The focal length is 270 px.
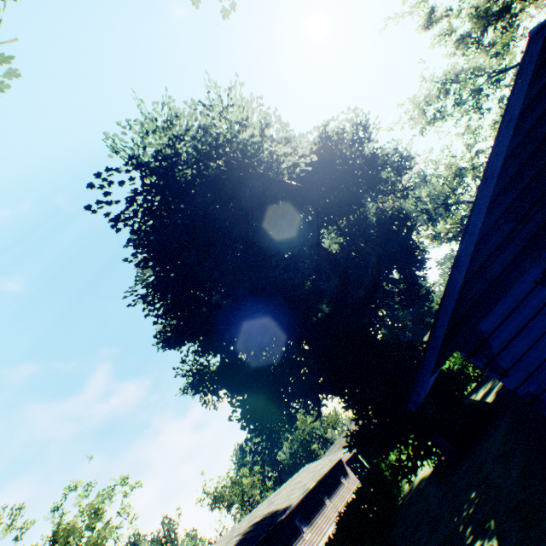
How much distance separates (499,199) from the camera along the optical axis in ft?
16.3

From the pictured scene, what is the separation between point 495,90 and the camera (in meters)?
25.2

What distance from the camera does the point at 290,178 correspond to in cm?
1683

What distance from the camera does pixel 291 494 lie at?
2694 centimetres

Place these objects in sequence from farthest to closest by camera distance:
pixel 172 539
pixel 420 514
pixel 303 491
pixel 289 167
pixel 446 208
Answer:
1. pixel 172 539
2. pixel 446 208
3. pixel 303 491
4. pixel 289 167
5. pixel 420 514

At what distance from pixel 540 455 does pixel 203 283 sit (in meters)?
18.6

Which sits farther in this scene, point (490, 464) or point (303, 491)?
point (303, 491)

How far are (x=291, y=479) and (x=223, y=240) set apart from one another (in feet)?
110

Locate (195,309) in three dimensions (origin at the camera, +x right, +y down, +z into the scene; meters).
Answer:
(-6.15, 2.89, 21.73)

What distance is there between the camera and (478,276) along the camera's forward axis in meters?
4.93

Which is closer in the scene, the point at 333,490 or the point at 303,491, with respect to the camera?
the point at 303,491

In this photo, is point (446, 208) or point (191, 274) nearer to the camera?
point (191, 274)

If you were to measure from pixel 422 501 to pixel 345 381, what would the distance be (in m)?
6.74

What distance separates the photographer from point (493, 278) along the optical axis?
480 cm

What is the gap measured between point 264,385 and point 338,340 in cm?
596

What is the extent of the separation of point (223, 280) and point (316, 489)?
1041 inches

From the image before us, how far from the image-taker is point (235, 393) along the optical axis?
20.6 meters

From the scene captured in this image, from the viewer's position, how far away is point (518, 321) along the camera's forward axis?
452cm

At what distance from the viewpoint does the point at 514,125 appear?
16.5ft

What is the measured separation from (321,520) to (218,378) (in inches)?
649

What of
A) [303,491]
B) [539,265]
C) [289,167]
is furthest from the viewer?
[303,491]

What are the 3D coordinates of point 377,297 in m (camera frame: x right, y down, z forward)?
(9.95, 2.31, 25.98)

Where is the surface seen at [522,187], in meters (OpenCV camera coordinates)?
(4.39, -1.51, 4.80)
